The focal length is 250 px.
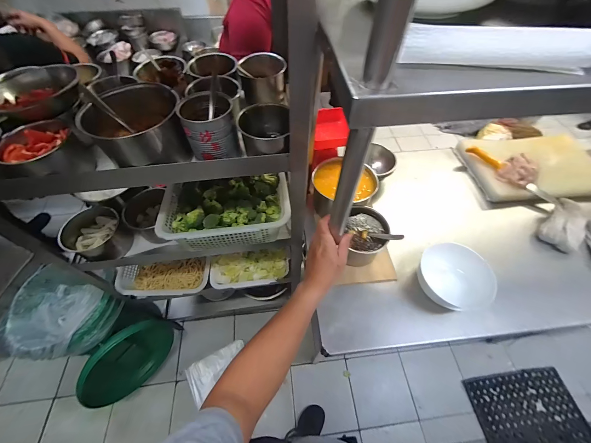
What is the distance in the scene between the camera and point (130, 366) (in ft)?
3.580

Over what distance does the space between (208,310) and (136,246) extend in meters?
0.620

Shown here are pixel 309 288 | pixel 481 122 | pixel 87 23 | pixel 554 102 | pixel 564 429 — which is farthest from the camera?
pixel 481 122

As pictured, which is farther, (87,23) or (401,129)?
(401,129)

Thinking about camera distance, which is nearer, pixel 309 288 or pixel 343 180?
pixel 343 180

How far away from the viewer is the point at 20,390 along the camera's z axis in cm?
106.2

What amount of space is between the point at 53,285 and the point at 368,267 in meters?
1.222

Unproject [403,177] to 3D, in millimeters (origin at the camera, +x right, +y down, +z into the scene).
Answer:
(400, -162, 925)

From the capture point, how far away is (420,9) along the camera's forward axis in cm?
37.0

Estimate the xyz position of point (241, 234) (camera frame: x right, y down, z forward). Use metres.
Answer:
(-0.141, 0.033, 0.649)

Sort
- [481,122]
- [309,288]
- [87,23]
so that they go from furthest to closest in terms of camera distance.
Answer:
[481,122] > [87,23] > [309,288]

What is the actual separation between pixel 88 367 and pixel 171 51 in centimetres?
160.5

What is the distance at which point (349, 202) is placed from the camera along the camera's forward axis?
0.401 m

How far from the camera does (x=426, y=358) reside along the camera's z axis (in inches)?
50.44

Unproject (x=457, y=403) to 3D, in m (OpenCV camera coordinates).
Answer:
(0.762, 0.857, 1.174)

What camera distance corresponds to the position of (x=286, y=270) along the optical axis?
966 millimetres

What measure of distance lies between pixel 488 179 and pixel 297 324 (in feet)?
2.807

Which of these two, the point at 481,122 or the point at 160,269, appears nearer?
the point at 160,269

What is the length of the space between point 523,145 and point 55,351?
1874 millimetres

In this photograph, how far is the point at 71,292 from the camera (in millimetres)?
1035

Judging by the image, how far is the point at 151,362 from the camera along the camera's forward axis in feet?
3.837

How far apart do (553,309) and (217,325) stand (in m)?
1.343

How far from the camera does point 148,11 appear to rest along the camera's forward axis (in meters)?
1.419
